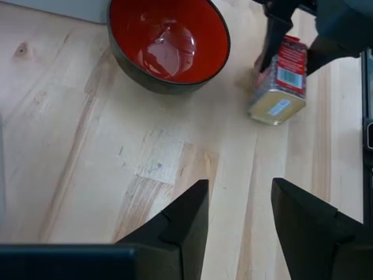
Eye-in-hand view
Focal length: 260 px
Seen from my wrist camera, is the tin seen at (280, 78) above or below my line, and how far? In inches, please. Round it. Up by 1 inch.
What is the projected distance from the fingertips to the tin seen at (280, 78) along the approach direction? In inches, please. Round it. 7 inches.
whats the distance to the bowl seen at (169, 38) from the gripper fingers
In inches, please. Round it. 8 inches.
is the tin seen at (280, 78) left of the jaws No.
